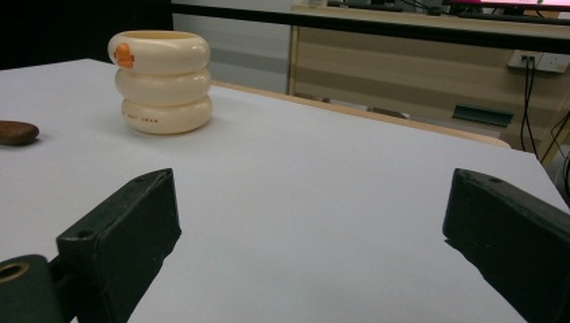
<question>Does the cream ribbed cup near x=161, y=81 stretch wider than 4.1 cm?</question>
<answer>yes</answer>
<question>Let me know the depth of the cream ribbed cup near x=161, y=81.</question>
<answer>about 29.8 cm</answer>
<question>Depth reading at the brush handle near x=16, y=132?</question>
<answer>about 27.9 cm</answer>
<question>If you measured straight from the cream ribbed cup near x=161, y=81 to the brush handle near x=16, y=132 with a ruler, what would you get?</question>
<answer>about 14.4 cm</answer>
